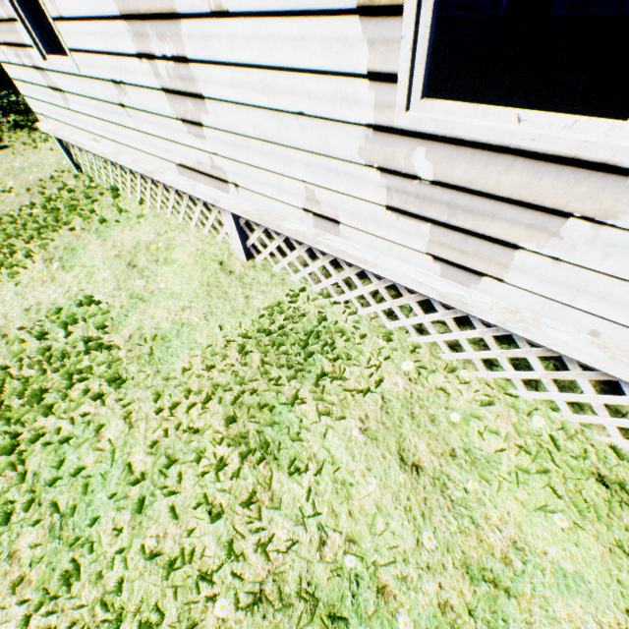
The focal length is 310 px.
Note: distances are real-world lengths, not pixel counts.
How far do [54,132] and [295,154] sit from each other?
17.8ft

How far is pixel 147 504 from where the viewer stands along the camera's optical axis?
86.7 inches

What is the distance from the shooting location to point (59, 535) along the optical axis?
221 centimetres

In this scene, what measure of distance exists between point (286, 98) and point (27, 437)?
326 centimetres

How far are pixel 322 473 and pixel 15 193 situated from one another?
7376mm

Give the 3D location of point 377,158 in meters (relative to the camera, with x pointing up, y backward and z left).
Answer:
(0.93, -1.88, -0.38)

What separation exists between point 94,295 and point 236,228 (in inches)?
75.5

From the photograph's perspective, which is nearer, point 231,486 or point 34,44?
point 231,486

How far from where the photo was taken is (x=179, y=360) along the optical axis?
3.03 m

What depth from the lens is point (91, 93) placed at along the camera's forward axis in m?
3.72

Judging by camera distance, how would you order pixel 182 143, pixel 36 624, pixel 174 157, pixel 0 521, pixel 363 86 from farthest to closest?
1. pixel 174 157
2. pixel 182 143
3. pixel 0 521
4. pixel 36 624
5. pixel 363 86

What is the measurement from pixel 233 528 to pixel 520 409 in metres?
2.21

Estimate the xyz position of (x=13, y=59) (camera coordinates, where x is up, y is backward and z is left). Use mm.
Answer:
(3751, -4625, 4430)

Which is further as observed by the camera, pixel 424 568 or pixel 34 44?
pixel 34 44

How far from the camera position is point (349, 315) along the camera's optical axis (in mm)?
3217

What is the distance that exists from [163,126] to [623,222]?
12.1 feet

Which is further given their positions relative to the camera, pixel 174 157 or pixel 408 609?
pixel 174 157

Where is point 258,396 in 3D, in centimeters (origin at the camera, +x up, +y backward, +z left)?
(-70, -269, 48)

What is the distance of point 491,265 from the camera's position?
72.8 inches

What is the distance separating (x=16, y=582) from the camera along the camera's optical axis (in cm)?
205

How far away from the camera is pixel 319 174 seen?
225cm

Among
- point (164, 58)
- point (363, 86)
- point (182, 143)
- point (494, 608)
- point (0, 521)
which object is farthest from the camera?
point (182, 143)

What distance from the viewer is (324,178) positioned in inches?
88.3
